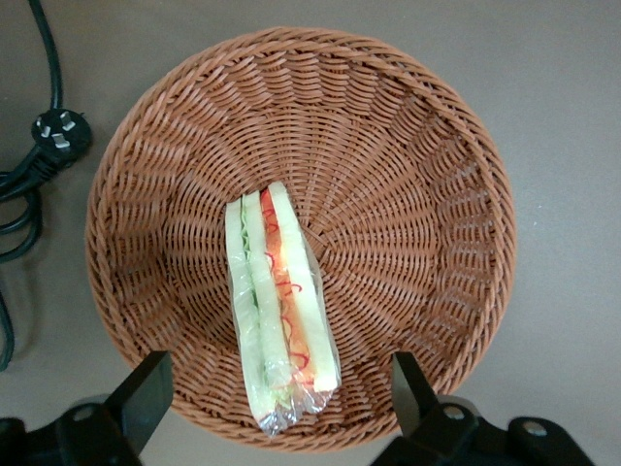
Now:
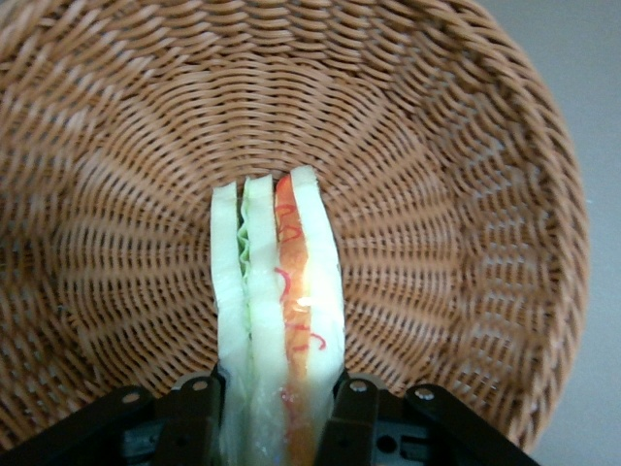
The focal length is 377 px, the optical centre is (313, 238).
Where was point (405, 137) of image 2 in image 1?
[400, 162]
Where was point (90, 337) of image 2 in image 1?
[187, 294]
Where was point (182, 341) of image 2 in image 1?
hidden
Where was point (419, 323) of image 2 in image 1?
[406, 291]
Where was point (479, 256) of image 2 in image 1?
[450, 247]
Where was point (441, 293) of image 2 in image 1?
[422, 271]
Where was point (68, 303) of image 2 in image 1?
[173, 271]
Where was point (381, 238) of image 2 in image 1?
[381, 233]
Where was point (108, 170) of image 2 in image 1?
[198, 185]
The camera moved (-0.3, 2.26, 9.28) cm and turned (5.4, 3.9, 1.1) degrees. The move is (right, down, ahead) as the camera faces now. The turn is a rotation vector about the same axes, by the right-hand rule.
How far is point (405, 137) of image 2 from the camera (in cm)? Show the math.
Same point in image 1: (400, 162)
Lens distortion: small
Corrected for the turn = (400, 162) rotated by (-5.4, -3.9, -1.1) degrees = (371, 198)
Shift in y = 198 − 137 = 61 px
Pixels from centre = 198 − 238 = -40 px
Depth = (focal length × move down − pixels from centre × move ahead) / shift = (377 × 2.26 − (-40) × 9.28) / 61 = (852.02 − (-371.2)) / 61 = 1223.22 / 61 = 20.1 cm
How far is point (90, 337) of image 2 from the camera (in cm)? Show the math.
Same point in image 1: (187, 294)
Lens distortion: small
Corrected for the turn = (187, 294) rotated by (-5.4, -3.9, -1.1) degrees = (156, 336)
Shift in x = 156 − 90 = 66 px
Pixels from centre = 156 − 313 = -157 px
Depth = (focal length × move right − pixels from centre × move ahead) / shift = (377 × (-0.3) − (-157) × 9.28) / 66 = (-113.1 − (-1456.96)) / 66 = 1343.86 / 66 = 20.4 cm
